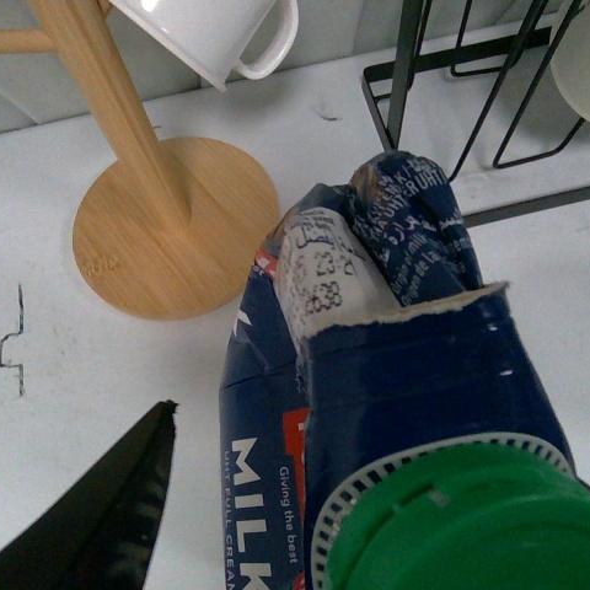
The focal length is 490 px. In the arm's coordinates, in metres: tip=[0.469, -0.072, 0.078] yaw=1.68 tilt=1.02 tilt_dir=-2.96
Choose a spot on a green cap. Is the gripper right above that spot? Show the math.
Green cap: at (486, 523)
Where the gripper would land: (307, 405)
Error right in the image ~ 0.015 m
Error up in the image ~ -0.026 m
Image right, in the arm's axes = (cos(yaw), sin(yaw)) = (cos(1.68), sin(1.68)) = (-0.109, 0.994)
Image up, in the arm's axes = (-sin(yaw), cos(yaw)) = (-0.994, -0.109)
Move = error right * image right + error up * image up = 0.015 * (-0.109, 0.994) + (-0.026) * (-0.994, -0.109) = (0.024, 0.018) m
Target = tip + move = (0.469, -0.072) + (0.024, 0.018) = (0.493, -0.054) m
Distance to move = sqrt(0.024**2 + 0.018**2) = 0.030 m
Lined up (within 0.02 m)? 0.030 >= 0.02, so no
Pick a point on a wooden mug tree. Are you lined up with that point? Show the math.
Wooden mug tree: at (172, 226)
Where the gripper would land: (307, 405)
Error right in the image ~ -0.076 m
Error up in the image ~ 0.143 m
Image right, in the arm's axes = (cos(yaw), sin(yaw)) = (cos(1.68), sin(1.68)) = (-0.109, 0.994)
Image up, in the arm's axes = (-sin(yaw), cos(yaw)) = (-0.994, -0.109)
Move = error right * image right + error up * image up = -0.076 * (-0.109, 0.994) + 0.143 * (-0.994, -0.109) = (-0.134, -0.091) m
Target = tip + move = (0.469, -0.072) + (-0.134, -0.091) = (0.335, -0.163) m
Distance to move = sqrt((-0.134)**2 + (-0.091)**2) = 0.162 m
Lined up (within 0.02 m)? 0.162 >= 0.02, so no
